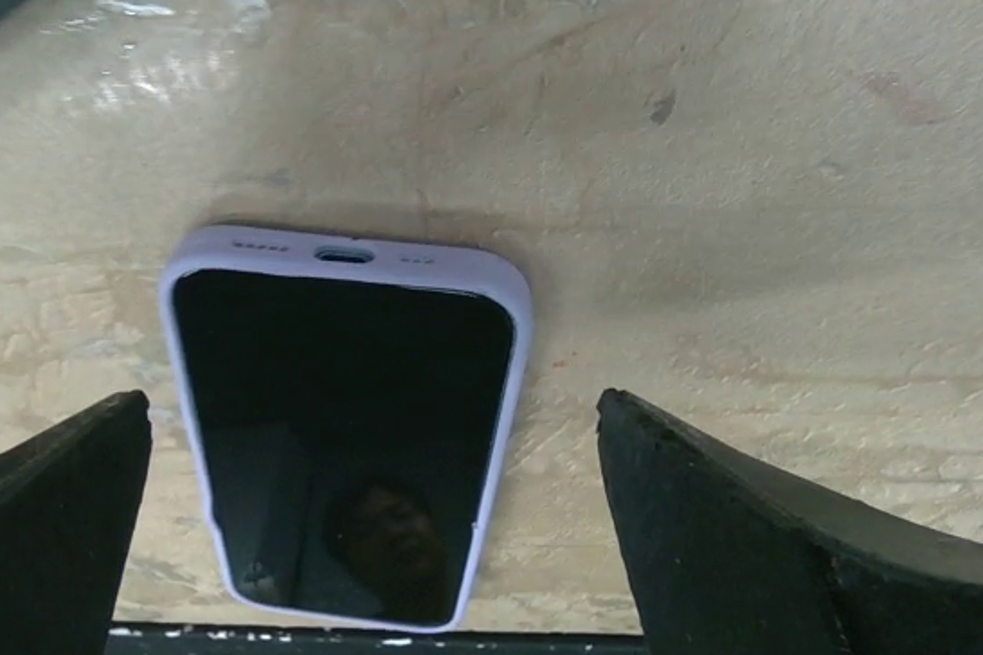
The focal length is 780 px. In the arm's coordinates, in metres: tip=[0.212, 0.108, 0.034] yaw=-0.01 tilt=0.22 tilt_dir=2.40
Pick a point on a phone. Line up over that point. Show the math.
Phone: pixel (342, 420)
Spot straight below the gripper: (387, 365)
Offset right in the image ≈ -0.011 m
Offset up in the image ≈ -0.021 m
Image right, in the arm's axes = (cos(yaw), sin(yaw)) = (cos(-0.01), sin(-0.01)) = (1.000, -0.010)
Image up, in the arm's axes = (-sin(yaw), cos(yaw)) = (0.010, 1.000)
Move = offset right · image right + offset up · image up = -0.011 · (1.000, -0.010) + (-0.021) · (0.010, 1.000) = (-0.011, -0.021) m
New position = tip + move = (0.212, 0.108) + (-0.011, -0.021) = (0.201, 0.087) m
Length of the move = √((-0.011)² + (-0.021)²) = 0.024 m
Already lined up (within 0.02 m)? 0.024 ≥ 0.02, so no
